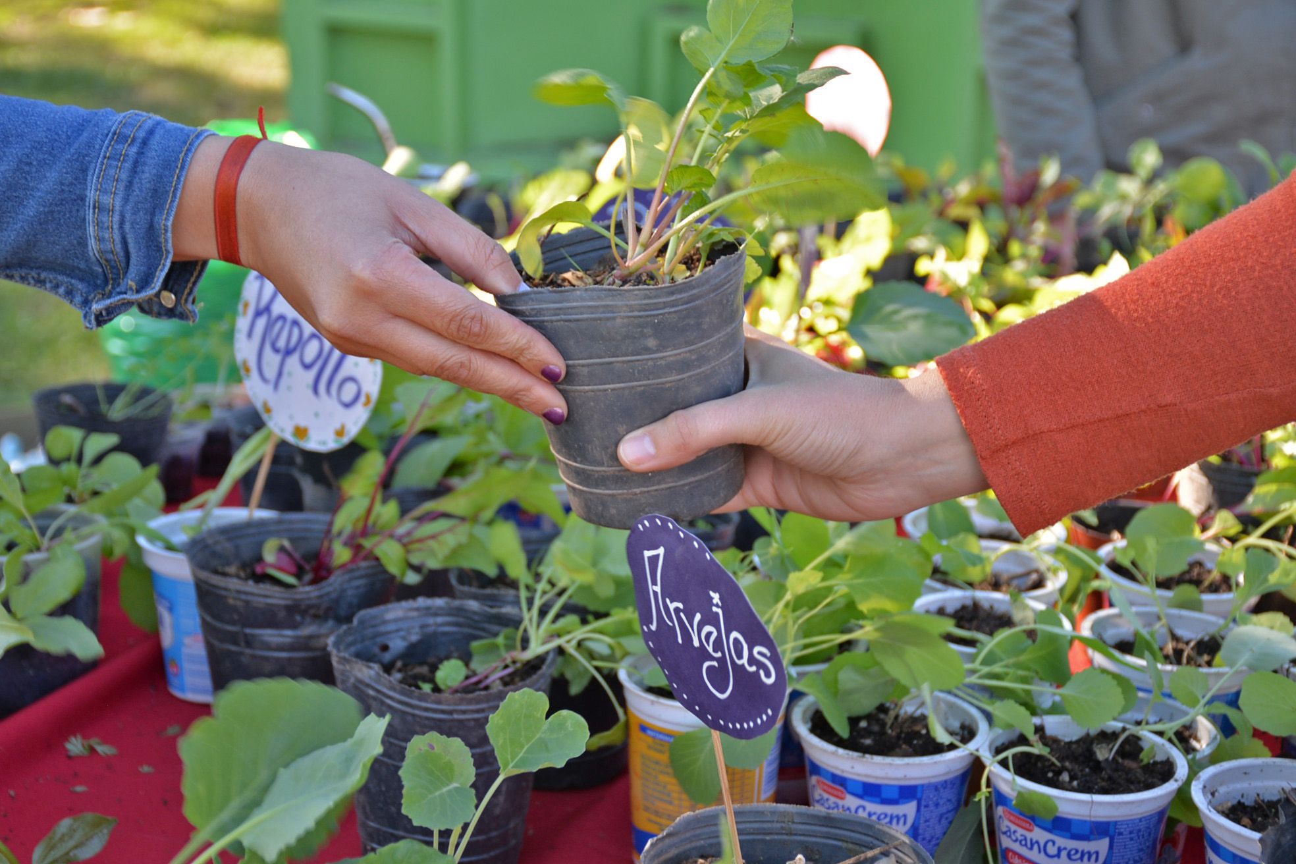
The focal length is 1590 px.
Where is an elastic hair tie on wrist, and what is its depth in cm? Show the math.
Pixel: (232, 192)
Edges: (220, 259), (257, 109)
Apparent size = √((257 - 220)² + (259 - 109)²) = 154 px
Real size ≈ 6.7 cm
Depth = focal length × real size / apparent size = 1590 × 6.7 / 154 = 69.2 cm
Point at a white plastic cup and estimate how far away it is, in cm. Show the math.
Pixel: (891, 776)
Edges: (807, 771), (967, 779)
Apparent size = √((967 - 807)² + (779 - 771)²) = 160 px
Real size ≈ 7.2 cm
Depth = focal length × real size / apparent size = 1590 × 7.2 / 160 = 71.5 cm
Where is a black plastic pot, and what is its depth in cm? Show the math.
Pixel: (638, 380)
Edges: (604, 242), (650, 512)
Apparent size = √((650 - 604)² + (512 - 242)²) = 274 px
Real size ≈ 11.3 cm
Depth = focal length × real size / apparent size = 1590 × 11.3 / 274 = 65.6 cm
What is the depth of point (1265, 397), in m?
0.657
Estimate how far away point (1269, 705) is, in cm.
67.6
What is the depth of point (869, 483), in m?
0.726
